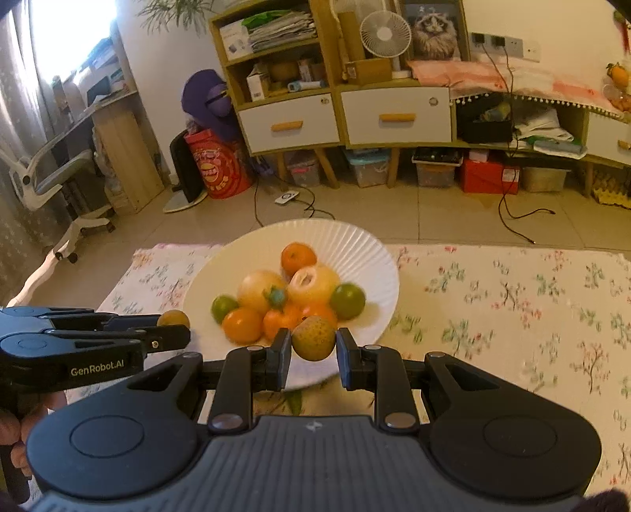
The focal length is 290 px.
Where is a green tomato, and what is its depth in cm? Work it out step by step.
Position in the image: (347, 303)
Edges: (338, 285), (358, 315)
Span in pixels = √((358 − 338)² + (315 − 285)²) = 36 px
Physical span ≈ 3.0 cm
Distance from the camera = focal length × physical span / span in pixels = 290 × 3.0 / 36 = 24.2 cm
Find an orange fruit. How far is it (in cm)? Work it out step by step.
Position in the image: (296, 256)
Edges: (281, 265), (311, 249)
Span in pixels = √((311 − 281)² + (265 − 249)²) = 34 px
Physical span ≈ 3.5 cm
Distance from the camera = focal length × physical span / span in pixels = 290 × 3.5 / 34 = 29.9 cm
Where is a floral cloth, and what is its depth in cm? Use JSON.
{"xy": [542, 319], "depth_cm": 21.2}
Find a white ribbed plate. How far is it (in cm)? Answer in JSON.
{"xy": [349, 249], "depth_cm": 30.3}
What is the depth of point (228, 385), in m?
0.071
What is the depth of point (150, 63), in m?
1.110
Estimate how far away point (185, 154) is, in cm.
118.7
